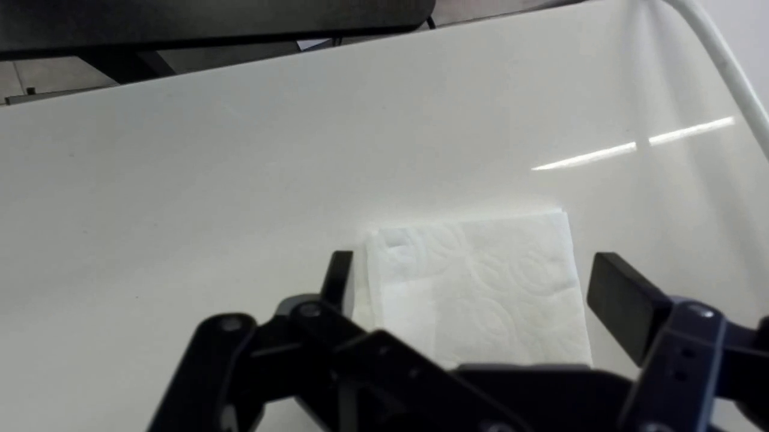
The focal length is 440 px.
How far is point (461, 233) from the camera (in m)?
0.250
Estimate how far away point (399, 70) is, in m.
0.238
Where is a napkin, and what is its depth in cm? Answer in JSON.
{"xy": [498, 281], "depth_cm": 25.3}
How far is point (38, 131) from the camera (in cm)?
19.8
